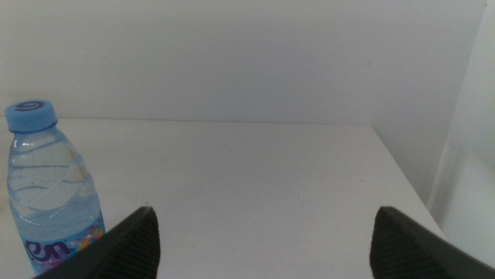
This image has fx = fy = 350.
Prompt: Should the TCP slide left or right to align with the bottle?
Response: Left.

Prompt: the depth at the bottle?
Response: Approximately 27.4 centimeters.

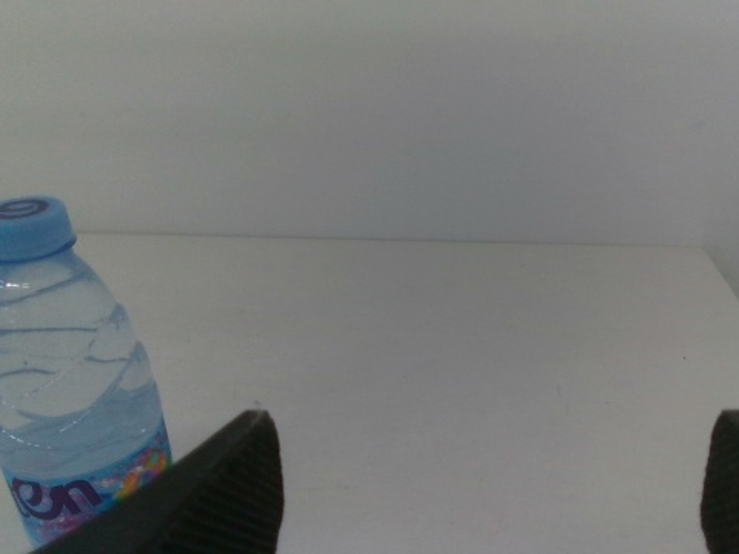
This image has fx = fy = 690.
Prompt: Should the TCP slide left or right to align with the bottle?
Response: Left.

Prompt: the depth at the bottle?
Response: Approximately 27.2 centimeters.

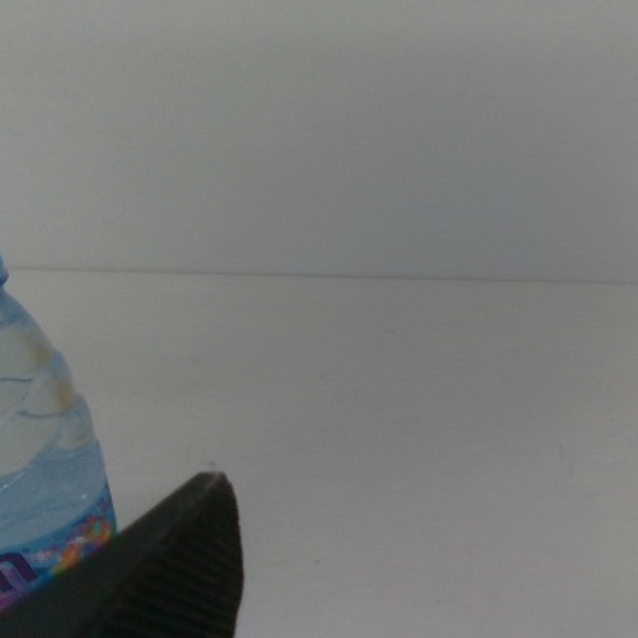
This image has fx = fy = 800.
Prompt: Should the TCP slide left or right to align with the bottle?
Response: Left.

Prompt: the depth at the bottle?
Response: Approximately 27.1 centimeters.

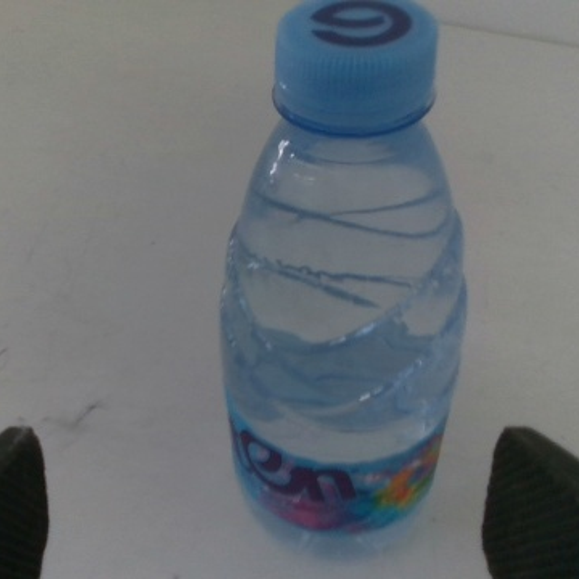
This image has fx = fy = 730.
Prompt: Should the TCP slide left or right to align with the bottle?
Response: Right.

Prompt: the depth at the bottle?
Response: Approximately 16.3 centimeters.

